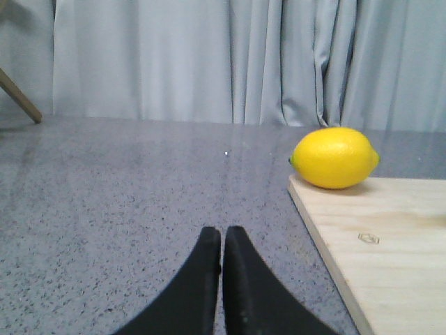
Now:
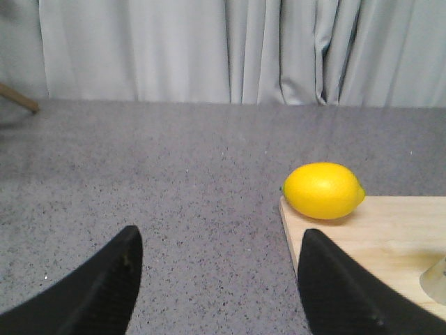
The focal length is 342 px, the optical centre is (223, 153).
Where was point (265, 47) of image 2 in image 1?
[267, 65]
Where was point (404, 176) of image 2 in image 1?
[416, 173]
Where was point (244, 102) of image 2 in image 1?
[246, 123]
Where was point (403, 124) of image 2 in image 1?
[407, 140]
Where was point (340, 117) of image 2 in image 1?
hidden
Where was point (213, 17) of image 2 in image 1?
[218, 37]
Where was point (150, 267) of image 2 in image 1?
[147, 227]
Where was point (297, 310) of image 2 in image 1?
[316, 265]
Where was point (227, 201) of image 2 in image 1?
[232, 184]
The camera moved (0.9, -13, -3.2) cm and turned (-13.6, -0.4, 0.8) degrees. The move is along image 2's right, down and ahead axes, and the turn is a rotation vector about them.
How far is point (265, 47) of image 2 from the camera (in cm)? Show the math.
Same point in image 1: (267, 65)
Lens distortion: small
Corrected for the turn = (267, 65) rotated by (13.6, 0.4, -0.8) degrees = (272, -30)
Parallax in y = -30 - 47 = -77 px
Pixels from centre = -30 - 153 = -183 px
Depth = (focal length * move down - pixels from centre * move ahead) / parallax = (342 * (-13) - (-183) * (-3.2)) / (-77) = (-4446 - 585.6) / (-77) = -5031.6 / (-77) = 65.3 cm
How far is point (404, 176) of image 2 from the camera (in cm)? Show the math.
Same point in image 1: (416, 173)
Lens distortion: small
Corrected for the turn = (416, 173) rotated by (13.6, 0.4, -0.8) degrees = (422, 88)
Parallax in y = 88 - 176 = -88 px
Pixels from centre = 88 - 153 = -65 px
Depth = (focal length * move down - pixels from centre * move ahead) / parallax = (342 * (-13) - (-65) * (-3.2)) / (-88) = (-4446 - 208) / (-88) = -4654 / (-88) = 52.9 cm
